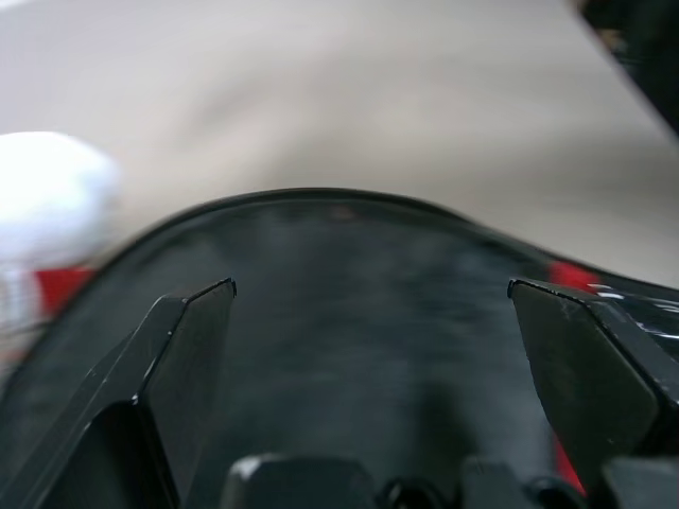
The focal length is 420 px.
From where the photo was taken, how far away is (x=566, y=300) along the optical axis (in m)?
0.082

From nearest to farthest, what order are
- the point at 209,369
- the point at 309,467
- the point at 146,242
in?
the point at 309,467
the point at 209,369
the point at 146,242

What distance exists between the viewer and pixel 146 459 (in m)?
0.061

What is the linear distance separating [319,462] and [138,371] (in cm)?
3.0

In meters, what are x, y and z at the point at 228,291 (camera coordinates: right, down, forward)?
(-0.028, 0.009, 0.108)

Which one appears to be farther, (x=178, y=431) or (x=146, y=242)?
(x=146, y=242)

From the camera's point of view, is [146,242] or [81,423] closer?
[81,423]

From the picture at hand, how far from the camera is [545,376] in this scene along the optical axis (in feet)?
0.287

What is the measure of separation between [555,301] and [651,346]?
0.066 feet

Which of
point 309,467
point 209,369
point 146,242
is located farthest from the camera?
point 146,242

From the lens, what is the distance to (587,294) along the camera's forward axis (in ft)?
0.275

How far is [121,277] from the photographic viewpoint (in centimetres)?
16.3

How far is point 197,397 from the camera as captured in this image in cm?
7.6

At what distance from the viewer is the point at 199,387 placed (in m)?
0.077

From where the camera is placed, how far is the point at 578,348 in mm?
77

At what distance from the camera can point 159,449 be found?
0.061 meters

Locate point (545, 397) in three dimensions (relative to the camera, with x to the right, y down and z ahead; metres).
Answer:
(0.043, 0.030, 0.087)

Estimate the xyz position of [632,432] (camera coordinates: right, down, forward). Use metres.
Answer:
(0.045, 0.027, 0.063)

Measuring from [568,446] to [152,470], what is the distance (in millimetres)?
73

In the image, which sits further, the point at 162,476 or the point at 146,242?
the point at 146,242
